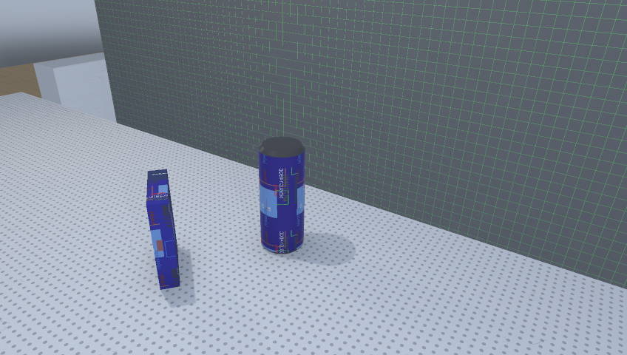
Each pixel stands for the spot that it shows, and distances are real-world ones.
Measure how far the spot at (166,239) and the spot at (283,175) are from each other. About 5.4 inches.
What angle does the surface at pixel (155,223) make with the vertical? About 0°.
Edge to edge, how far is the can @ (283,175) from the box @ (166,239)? About 3.9 inches.
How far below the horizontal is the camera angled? About 27°.
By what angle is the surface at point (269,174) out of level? About 90°.
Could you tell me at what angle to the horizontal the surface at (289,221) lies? About 90°.
